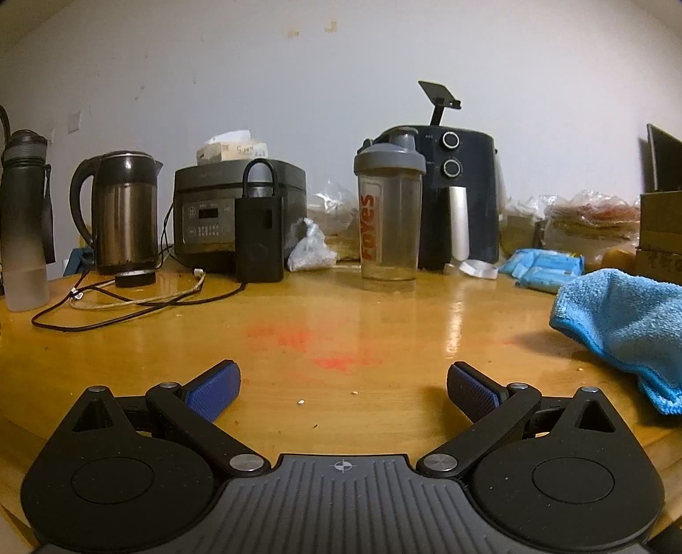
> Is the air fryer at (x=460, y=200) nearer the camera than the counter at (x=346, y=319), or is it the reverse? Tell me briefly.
The nearer one is the counter.
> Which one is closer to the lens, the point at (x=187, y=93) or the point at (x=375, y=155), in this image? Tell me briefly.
The closer one is the point at (x=375, y=155).
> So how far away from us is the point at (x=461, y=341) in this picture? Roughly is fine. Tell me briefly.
24 centimeters, roughly.
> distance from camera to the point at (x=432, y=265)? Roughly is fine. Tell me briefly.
The camera is 62 centimeters from the point at (x=432, y=265).
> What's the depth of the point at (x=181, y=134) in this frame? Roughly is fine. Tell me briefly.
Approximately 105 centimeters.
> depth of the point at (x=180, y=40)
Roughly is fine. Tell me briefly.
98 centimeters from the camera.
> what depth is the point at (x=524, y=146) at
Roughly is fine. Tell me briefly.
That's 100 centimeters.
